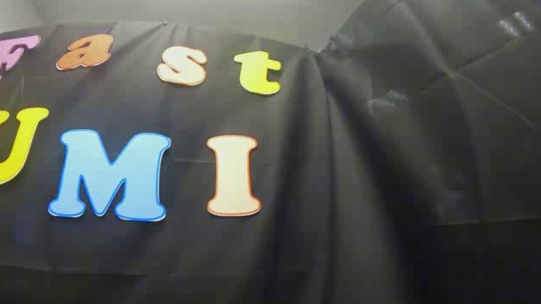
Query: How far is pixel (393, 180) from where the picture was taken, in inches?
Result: Depth: 27.3in.
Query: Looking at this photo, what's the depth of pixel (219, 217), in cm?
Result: Looks like 78.0cm.
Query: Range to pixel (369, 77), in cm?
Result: 90.6cm or so.
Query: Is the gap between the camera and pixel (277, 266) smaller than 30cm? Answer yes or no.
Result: No
